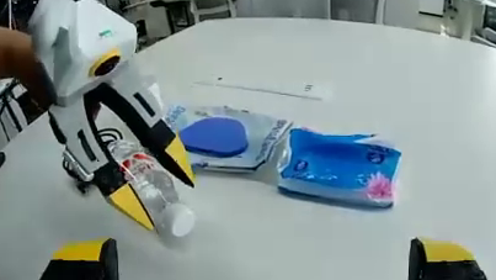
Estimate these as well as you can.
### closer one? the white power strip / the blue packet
It's the blue packet.

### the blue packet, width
I'd estimate 0.079 m.

